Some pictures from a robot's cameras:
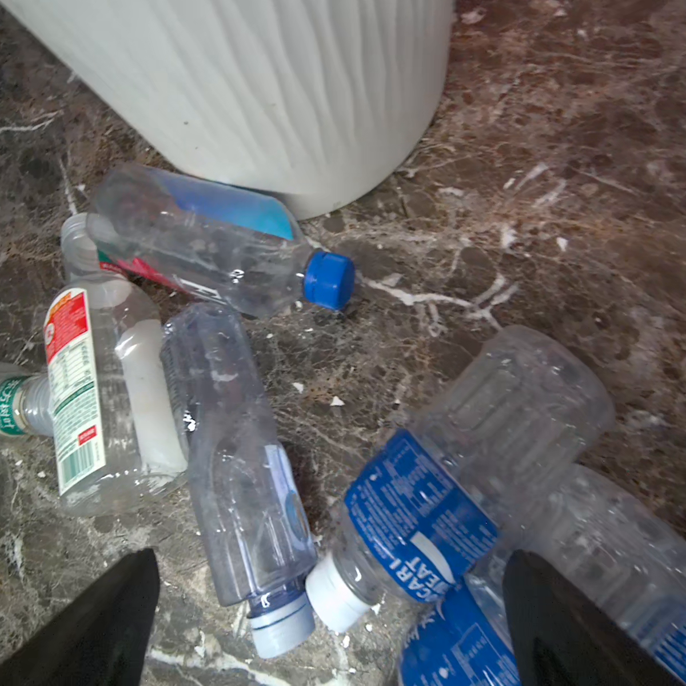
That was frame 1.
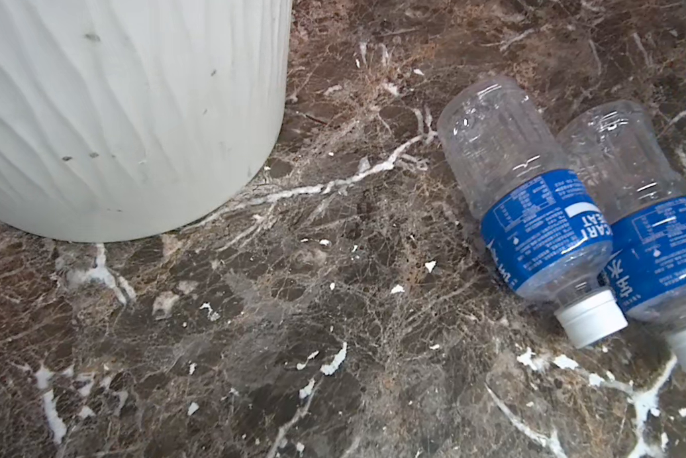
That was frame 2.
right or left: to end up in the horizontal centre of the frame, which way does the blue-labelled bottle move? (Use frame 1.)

Right

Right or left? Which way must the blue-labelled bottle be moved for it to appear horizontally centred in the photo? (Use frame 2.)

Left

